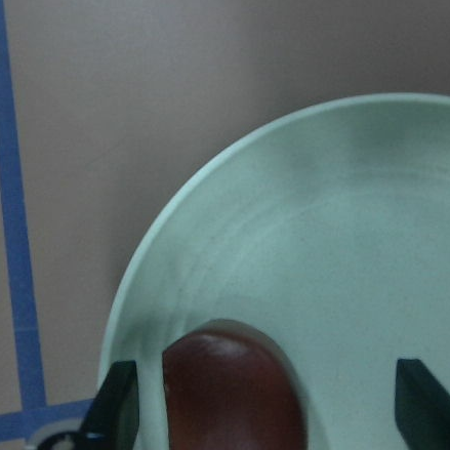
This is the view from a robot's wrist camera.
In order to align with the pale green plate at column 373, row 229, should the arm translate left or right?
right
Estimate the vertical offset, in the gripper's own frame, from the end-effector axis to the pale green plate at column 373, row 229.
47mm up
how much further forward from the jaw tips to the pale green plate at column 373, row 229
around 21mm
